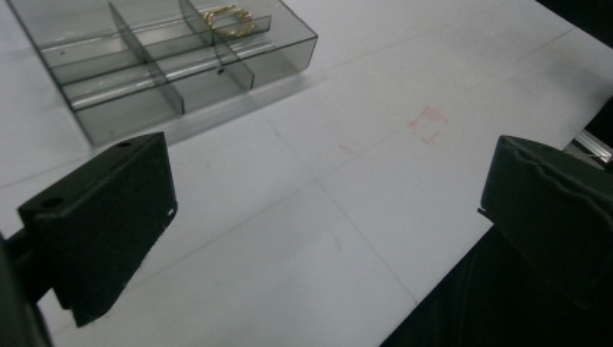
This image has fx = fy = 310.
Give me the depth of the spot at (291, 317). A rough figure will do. 0.18 m
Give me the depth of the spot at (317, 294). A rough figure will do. 0.19 m
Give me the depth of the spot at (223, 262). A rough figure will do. 0.19 m
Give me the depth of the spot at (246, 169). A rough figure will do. 0.22 m
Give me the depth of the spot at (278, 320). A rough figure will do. 0.18 m
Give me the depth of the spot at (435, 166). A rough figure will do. 0.27 m
